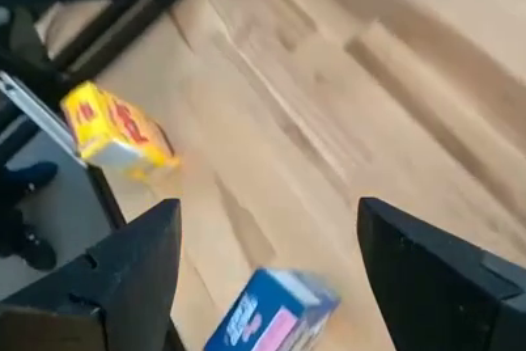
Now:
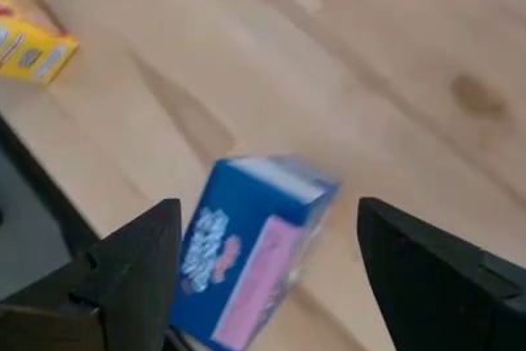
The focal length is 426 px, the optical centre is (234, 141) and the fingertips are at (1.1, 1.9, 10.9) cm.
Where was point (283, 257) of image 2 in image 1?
[285, 333]
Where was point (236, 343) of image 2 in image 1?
out of view
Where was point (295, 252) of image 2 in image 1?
[294, 334]
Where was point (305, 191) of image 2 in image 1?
[308, 297]
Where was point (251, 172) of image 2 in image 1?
[277, 277]
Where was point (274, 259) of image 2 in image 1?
[280, 333]
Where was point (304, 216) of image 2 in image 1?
[302, 311]
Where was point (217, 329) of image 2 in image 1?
out of view
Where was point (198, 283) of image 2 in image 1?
[233, 339]
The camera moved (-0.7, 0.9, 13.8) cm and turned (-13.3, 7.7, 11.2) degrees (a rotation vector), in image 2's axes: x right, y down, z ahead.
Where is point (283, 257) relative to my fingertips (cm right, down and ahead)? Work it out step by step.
Same point in image 1: (285, 333)
Lens distortion: small
With the camera's turn undone = (285, 333) rotated by (13.3, -7.7, -11.2) degrees = (250, 216)
Shift in y = 216 - 257 = -41 px
Pixels from centre = 216 - 141 = 75 px
Depth = (focal length · move down - pixels from centre · move ahead) / shift = (426 · 0.9 - 75 · 13.8) / (-41) = (383.4 - 1035) / (-41) = -651.6 / (-41) = 15.9 cm
Right of the camera = (x - centre x) · depth / focal length = (283 - 234) · 15.9 / 426 = 1.8 cm
Down from the camera = (y - centre y) · depth / focal length = (257 - 141) · 15.9 / 426 = 4.3 cm
From the fingertips = (right, down, depth) - fingertips = (1.8, 4.3, 15.9) - (1.1, 1.9, 10.9) = (0.7, 2.4, 5.0) cm
Would closing now pinch that exact spot? no
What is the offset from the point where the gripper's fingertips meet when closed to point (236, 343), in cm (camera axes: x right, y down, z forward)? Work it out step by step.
Same point in image 1: out of view, so can't triangulate
Depth ≈ 16.9 cm
Right of the camera = (x - centre x) · depth / focal length = (236 - 234) · 16.9 / 426 = 0.1 cm
Down from the camera = (y - centre y) · depth / focal length = (343 - 141) · 16.9 / 426 = 8.0 cm
From the fingertips = (right, down, depth) - fingertips = (0.1, 8.0, 16.9) - (1.1, 1.9, 10.9) = (-1.0, 6.1, 6.0) cm
Would closing now pinch that exact spot? no
